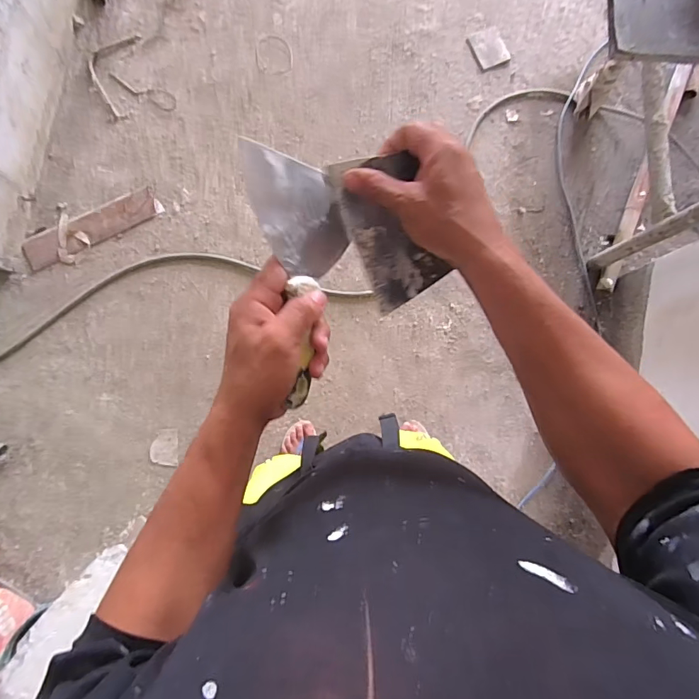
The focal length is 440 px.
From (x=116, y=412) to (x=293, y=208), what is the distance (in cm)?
131.6

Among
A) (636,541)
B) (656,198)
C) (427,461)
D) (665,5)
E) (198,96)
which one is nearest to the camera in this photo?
(636,541)

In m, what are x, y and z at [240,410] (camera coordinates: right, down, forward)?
(-0.084, 0.047, 0.336)

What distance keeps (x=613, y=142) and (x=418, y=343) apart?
96.8cm

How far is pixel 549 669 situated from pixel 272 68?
71.00 inches

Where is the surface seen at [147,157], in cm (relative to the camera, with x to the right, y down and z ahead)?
(-69.7, -66.4, 150.9)

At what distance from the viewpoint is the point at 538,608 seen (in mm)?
207

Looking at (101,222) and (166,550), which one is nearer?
(166,550)

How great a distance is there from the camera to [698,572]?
0.766 feet

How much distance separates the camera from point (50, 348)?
143.5 centimetres

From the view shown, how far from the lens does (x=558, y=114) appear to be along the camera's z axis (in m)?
1.526

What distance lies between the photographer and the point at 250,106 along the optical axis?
5.042ft

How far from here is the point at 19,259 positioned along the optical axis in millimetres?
1438

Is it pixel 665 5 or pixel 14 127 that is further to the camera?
pixel 14 127

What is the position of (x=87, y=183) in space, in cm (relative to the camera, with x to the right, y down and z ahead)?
(-89.1, -56.5, 148.9)

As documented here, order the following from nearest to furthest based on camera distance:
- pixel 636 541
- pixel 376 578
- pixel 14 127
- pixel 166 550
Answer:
1. pixel 376 578
2. pixel 636 541
3. pixel 166 550
4. pixel 14 127

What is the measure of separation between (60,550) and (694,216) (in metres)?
1.992

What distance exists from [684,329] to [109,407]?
170.1 centimetres

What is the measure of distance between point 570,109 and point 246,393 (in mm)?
1699

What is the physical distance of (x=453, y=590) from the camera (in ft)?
0.766

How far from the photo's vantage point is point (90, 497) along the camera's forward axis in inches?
54.56

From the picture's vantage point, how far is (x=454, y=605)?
22.3 cm

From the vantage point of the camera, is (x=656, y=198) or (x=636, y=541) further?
(x=656, y=198)
